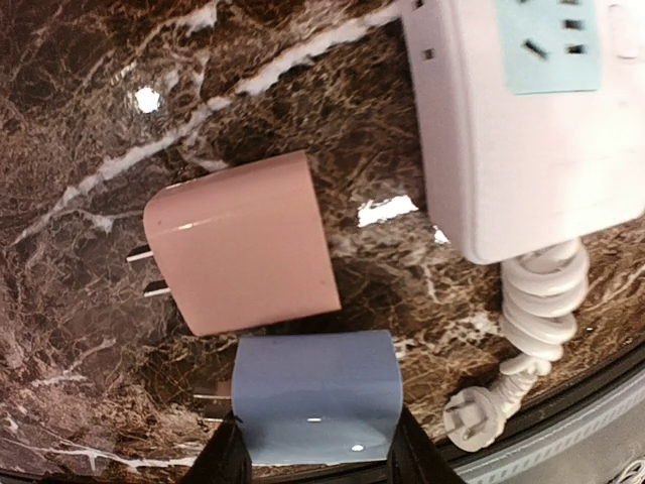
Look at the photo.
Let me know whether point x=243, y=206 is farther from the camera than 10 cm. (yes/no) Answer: No
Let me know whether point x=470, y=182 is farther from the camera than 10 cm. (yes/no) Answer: No
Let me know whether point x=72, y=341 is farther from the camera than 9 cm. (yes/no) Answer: Yes
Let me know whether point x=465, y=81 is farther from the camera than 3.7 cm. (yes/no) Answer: Yes
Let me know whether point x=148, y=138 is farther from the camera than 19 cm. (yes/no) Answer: No
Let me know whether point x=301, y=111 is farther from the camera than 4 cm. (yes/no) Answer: Yes
